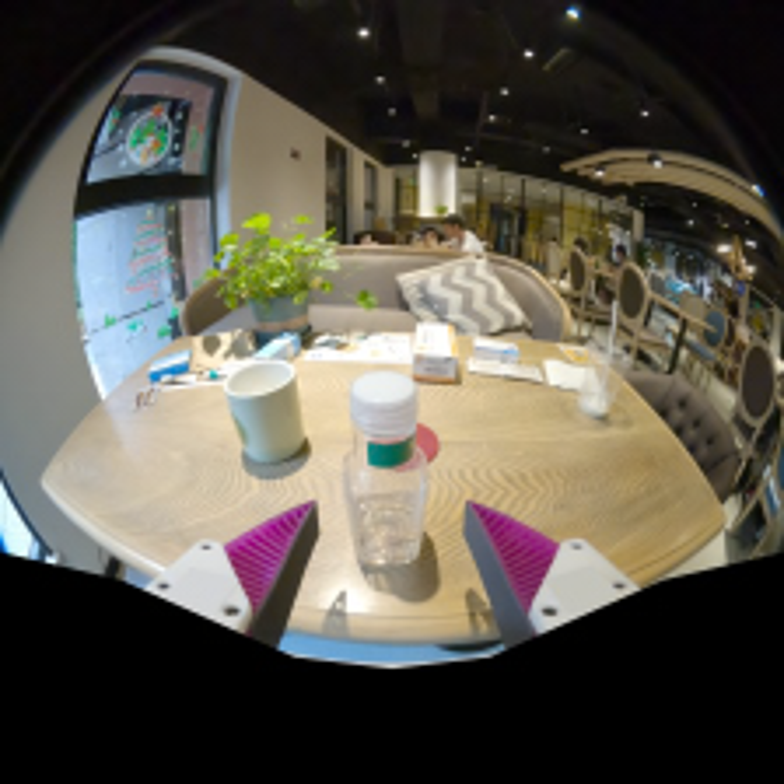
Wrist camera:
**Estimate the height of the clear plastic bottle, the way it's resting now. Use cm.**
16.2

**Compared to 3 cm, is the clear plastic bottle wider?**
Yes

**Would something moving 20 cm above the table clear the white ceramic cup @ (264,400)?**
Yes

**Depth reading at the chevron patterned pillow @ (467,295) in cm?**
127.6

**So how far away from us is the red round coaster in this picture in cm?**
38.5

